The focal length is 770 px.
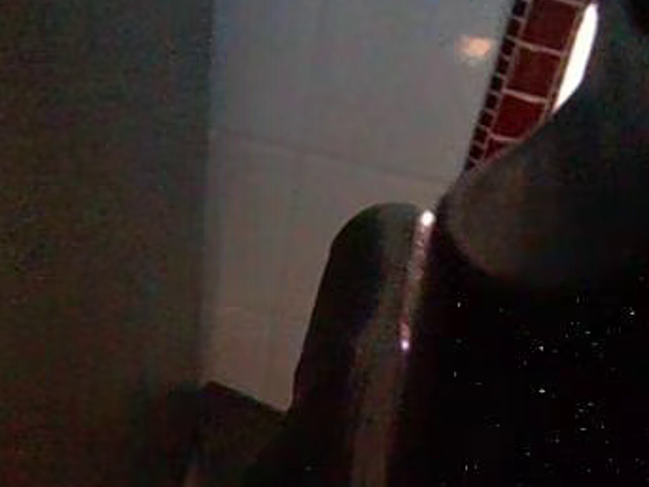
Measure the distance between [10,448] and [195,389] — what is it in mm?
554

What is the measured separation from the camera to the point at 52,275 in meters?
0.462

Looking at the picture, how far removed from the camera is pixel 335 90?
788mm

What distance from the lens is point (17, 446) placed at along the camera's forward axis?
45.8 centimetres

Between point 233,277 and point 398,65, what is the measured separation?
1.069 ft

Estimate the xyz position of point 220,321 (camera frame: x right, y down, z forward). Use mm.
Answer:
(-126, 96, 969)

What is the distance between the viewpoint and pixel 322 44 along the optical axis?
764mm

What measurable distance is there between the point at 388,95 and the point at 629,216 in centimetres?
74.3

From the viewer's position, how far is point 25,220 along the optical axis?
411 mm

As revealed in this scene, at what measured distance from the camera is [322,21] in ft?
2.466

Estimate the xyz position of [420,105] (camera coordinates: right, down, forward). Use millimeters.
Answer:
(98, -140, 783)

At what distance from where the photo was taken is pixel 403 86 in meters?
0.775

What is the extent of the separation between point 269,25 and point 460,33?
18.3 cm

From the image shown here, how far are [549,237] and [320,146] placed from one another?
2.535ft

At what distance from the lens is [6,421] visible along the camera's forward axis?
43.6 cm

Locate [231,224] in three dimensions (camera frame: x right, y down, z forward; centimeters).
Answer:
(-10.3, -2.1, 89.1)

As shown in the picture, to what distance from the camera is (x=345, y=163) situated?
2.729ft

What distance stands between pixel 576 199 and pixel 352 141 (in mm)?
763
